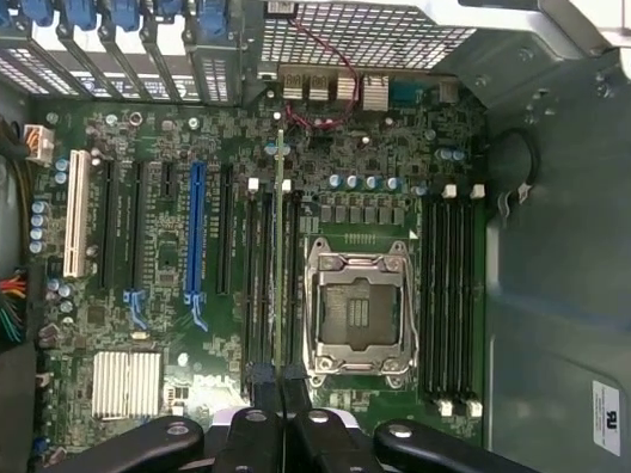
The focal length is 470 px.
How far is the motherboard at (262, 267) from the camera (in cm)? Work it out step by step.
Actual span: about 30.5 cm
Endpoints: (48, 276), (483, 258)
Span in pixels = sqrt((483 - 48)^2 + (276 - 258)^2) = 435 px
Distance = focal length * actual span / span in pixels = 470 * 30.5 / 435 = 33.0 cm
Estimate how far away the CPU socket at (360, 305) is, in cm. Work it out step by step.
Actual span: about 8.3 cm
Endpoints: (360, 253), (360, 374)
Span in pixels = 374 - 253 = 121 px
Distance = focal length * actual span / span in pixels = 470 * 8.3 / 121 = 32.2 cm
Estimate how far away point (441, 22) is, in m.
0.206
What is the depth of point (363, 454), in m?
0.084
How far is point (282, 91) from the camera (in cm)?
33.2
